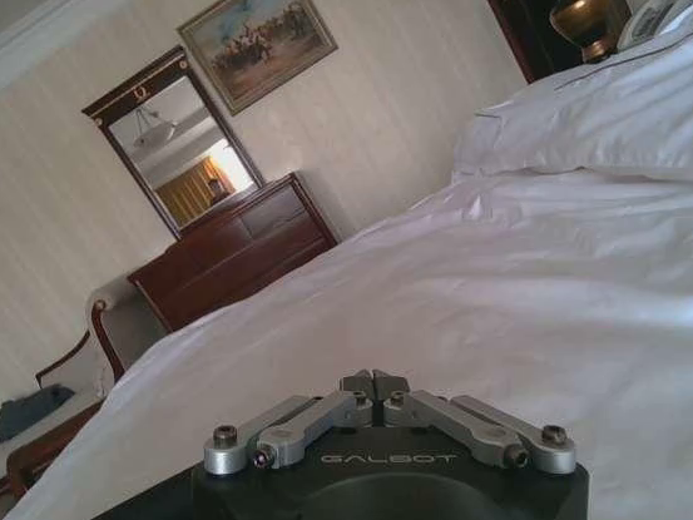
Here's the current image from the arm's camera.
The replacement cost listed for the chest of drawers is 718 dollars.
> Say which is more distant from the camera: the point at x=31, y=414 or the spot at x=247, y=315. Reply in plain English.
The point at x=31, y=414.
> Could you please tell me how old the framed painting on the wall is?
I can't tell its age from the photo.
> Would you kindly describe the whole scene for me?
This is a tilted view of a bedroom, with a large bed covered in white bedding and a black and silver gripper in the foreground. Against the pale wall are a dark wooden chest of drawers, a mirror and a framed painting. A wooden-framed chair with something dark on its seat is at the left, and a shiny golden-brown lamp base is at the top right.
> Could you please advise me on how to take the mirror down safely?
Hold both sides of the frame firmly.
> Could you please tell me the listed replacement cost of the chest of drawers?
718 dollars
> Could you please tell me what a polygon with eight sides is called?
A polygon with eight sides is called an octagon.
